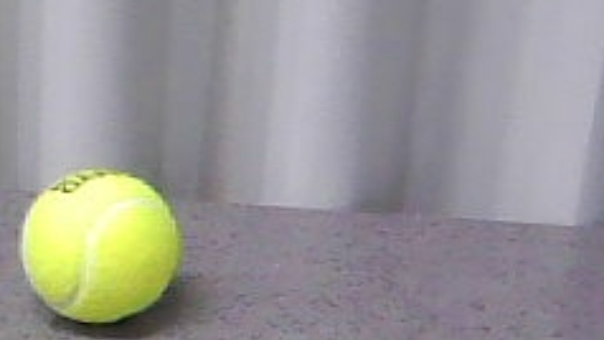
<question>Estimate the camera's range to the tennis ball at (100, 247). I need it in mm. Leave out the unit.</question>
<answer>514</answer>
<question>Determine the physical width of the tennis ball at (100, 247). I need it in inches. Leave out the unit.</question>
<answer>2.6</answer>
